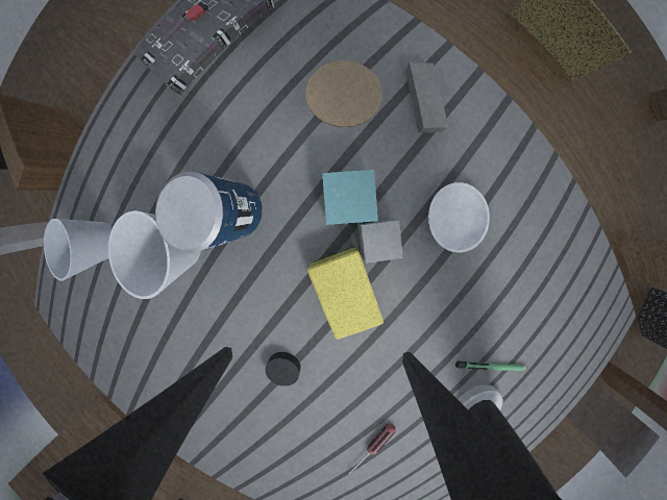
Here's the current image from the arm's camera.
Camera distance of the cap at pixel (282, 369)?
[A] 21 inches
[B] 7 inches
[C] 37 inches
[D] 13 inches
D
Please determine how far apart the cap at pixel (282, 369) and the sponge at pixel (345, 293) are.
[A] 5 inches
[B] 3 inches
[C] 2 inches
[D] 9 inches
A
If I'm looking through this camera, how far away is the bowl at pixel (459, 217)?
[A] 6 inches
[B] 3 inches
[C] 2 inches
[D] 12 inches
D
